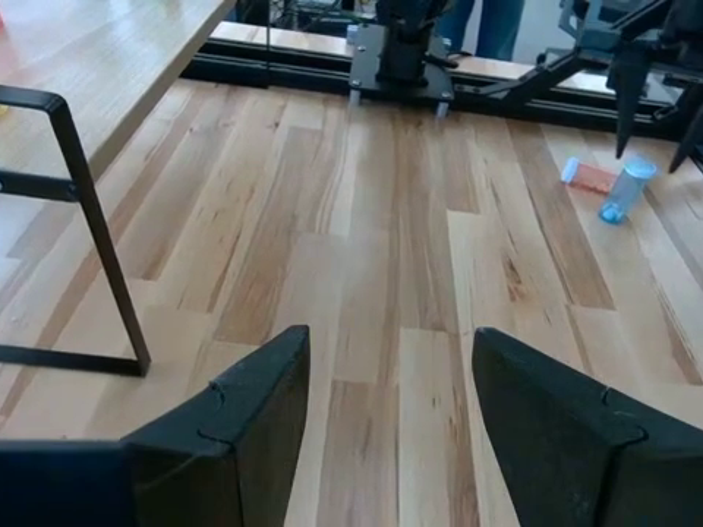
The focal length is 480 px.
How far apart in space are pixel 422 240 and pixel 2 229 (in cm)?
33.2

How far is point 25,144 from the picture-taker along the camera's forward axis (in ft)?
0.666

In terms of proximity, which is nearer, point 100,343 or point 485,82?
point 100,343

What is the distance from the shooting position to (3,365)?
0.938ft

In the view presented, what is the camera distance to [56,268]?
13.50 inches

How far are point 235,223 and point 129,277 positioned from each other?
9.3cm

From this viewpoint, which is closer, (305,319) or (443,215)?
(305,319)

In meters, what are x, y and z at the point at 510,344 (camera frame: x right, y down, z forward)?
(0.032, 0.016, 0.095)

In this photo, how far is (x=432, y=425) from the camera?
0.947 ft

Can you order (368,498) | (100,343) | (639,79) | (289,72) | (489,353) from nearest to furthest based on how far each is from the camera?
(489,353) < (368,498) < (100,343) < (639,79) < (289,72)

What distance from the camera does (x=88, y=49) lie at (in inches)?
10.73

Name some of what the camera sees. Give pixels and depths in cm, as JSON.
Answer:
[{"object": "pink bottle", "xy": [592, 174], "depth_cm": 49.6}, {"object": "shelf post", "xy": [106, 249], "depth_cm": 21.8}]

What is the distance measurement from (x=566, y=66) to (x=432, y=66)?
0.153 metres

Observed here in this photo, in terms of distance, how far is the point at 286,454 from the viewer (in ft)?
0.271

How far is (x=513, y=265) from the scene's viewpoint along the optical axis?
0.398m

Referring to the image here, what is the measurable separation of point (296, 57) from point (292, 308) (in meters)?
0.388

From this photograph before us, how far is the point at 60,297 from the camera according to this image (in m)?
0.325

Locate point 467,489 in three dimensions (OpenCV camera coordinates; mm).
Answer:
(65, 127, 263)
